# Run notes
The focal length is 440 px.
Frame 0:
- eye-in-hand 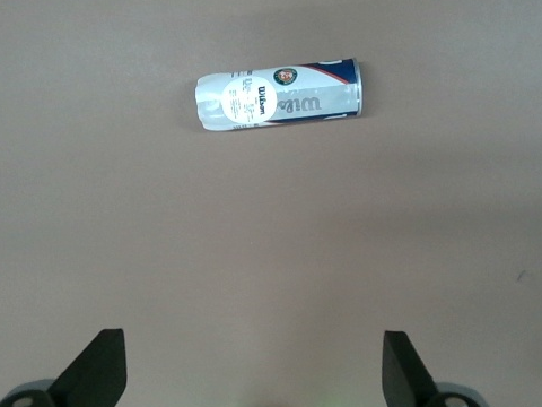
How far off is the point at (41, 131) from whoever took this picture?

25.3 inches

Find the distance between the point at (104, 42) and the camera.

24.0 inches

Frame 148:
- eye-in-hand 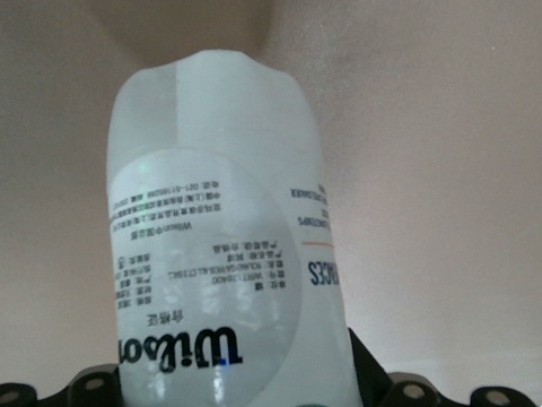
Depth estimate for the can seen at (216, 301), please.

4.2 inches

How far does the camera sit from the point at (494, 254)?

13.2 inches

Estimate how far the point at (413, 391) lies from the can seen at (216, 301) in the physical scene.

2.2 inches

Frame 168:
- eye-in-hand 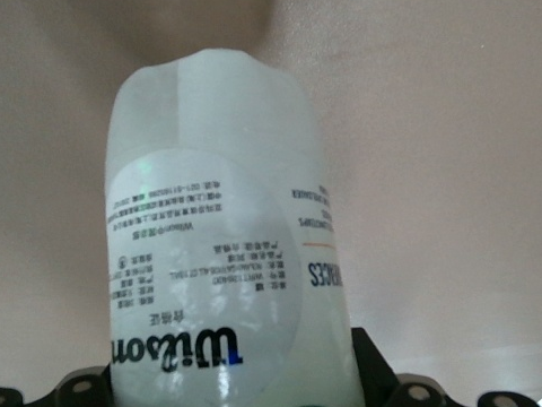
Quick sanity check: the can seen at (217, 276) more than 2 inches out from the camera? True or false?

True

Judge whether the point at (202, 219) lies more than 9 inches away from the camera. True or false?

False

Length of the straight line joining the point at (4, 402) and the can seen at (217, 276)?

2.4 inches

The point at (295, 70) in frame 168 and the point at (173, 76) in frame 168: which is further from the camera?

The point at (295, 70) in frame 168

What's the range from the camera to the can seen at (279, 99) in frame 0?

21.6 inches

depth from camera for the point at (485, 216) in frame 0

25.4 inches

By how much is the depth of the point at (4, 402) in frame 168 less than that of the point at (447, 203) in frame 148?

6.8 inches

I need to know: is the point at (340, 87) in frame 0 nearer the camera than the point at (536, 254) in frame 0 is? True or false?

True

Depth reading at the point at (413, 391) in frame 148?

4.5 inches

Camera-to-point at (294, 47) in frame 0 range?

23.7 inches

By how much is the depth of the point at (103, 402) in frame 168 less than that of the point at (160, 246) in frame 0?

22.4 inches

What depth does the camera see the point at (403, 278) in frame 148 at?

14.0 inches

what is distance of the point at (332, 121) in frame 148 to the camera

8.7 inches

